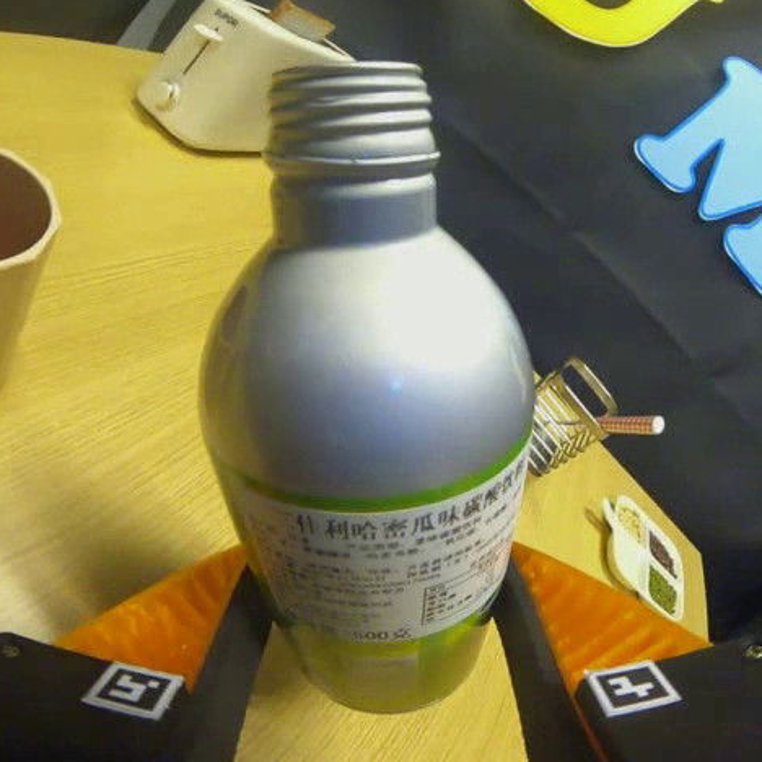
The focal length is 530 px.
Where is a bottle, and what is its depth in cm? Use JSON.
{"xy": [365, 354], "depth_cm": 7.5}
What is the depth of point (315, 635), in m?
0.104
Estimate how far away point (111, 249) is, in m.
0.328
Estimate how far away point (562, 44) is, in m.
0.648
